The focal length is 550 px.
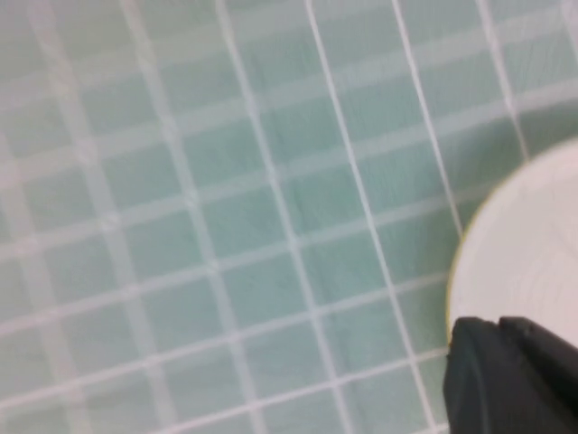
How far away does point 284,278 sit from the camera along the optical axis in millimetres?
331

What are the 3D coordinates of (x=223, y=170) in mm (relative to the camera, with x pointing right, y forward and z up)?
(-41, 335, 32)

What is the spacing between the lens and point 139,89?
33.6 centimetres

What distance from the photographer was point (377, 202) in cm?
33.6

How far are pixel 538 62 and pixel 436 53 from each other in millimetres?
63

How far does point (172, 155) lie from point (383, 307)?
0.158 meters

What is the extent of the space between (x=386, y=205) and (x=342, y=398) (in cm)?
11.8

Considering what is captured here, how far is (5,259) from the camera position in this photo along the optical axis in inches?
13.05

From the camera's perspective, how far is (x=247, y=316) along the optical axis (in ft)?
1.080

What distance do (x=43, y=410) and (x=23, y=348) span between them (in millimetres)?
38

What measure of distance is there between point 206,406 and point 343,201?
0.482 feet

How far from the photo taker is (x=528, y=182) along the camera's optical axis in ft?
1.027

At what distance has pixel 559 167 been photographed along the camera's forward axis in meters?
0.313

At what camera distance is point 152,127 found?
33.6 cm

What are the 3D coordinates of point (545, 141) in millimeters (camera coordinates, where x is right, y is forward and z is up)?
(152, 332, 49)

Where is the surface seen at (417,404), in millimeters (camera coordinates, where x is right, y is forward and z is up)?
(75, 326, -107)

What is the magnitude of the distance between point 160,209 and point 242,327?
0.286ft

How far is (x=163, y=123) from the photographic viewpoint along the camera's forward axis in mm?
336
